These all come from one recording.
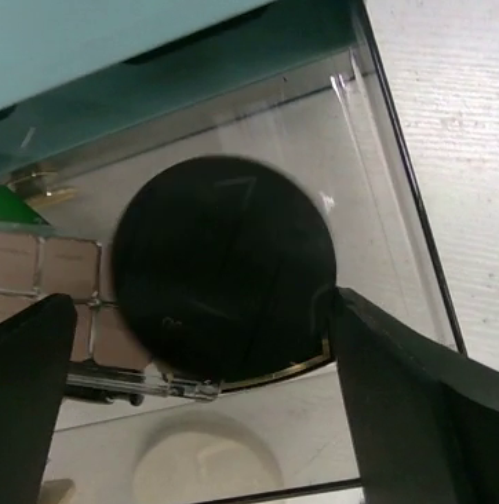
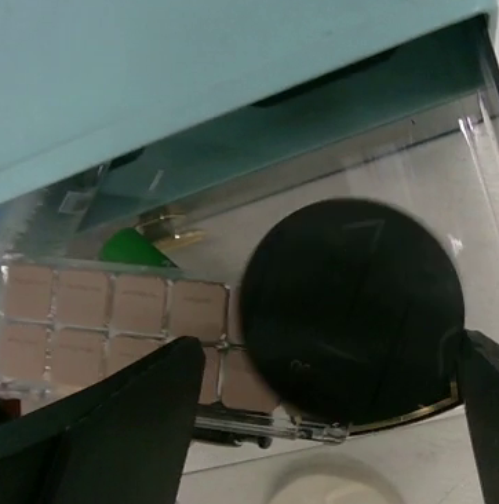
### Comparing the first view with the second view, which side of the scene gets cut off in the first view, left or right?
left

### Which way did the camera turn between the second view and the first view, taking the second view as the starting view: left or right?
right

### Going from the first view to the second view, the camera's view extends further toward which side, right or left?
left

